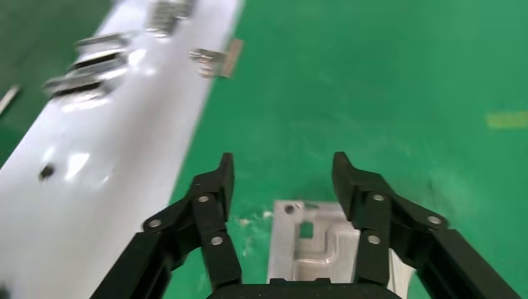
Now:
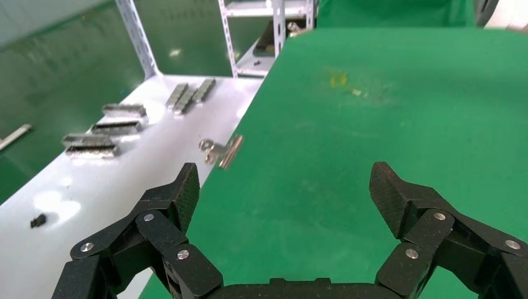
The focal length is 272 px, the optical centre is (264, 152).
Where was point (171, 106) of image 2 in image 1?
[151, 28]
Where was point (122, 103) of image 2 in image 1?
[96, 35]
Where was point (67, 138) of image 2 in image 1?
[49, 84]
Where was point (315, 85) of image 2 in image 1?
out of view
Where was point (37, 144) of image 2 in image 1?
[29, 106]
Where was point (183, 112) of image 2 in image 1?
[167, 33]
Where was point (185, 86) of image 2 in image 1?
[161, 3]
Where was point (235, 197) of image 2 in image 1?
[243, 105]
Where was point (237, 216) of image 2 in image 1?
[250, 124]
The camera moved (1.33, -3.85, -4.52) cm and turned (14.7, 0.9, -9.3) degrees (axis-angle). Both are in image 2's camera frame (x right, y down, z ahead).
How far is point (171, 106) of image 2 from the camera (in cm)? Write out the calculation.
Match in image 1: (151, 28)
Lens distortion: small
With the camera's turn undone = (151, 28) rotated by (-14.7, -0.9, 9.3) degrees = (170, 89)
Disparity in y = 89 - 106 = -17 px
Pixels from centre = 89 - 152 = -63 px
Depth = (focal length * move down - pixels from centre * move ahead) / disparity = (272 * (-3.85) - (-63) * (-4.52)) / (-17) = (-1047.2 - 284.76) / (-17) = -1331.96 / (-17) = 78.4 cm
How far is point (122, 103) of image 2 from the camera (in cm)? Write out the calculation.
Match in image 1: (96, 35)
Lens distortion: small
With the camera's turn undone = (96, 35) rotated by (-14.7, -0.9, 9.3) degrees = (118, 87)
Disparity in y = 87 - 103 = -16 px
Pixels from centre = 87 - 152 = -65 px
Depth = (focal length * move down - pixels from centre * move ahead) / disparity = (272 * (-3.85) - (-65) * (-4.52)) / (-16) = (-1047.2 - 293.8) / (-16) = -1341 / (-16) = 83.8 cm
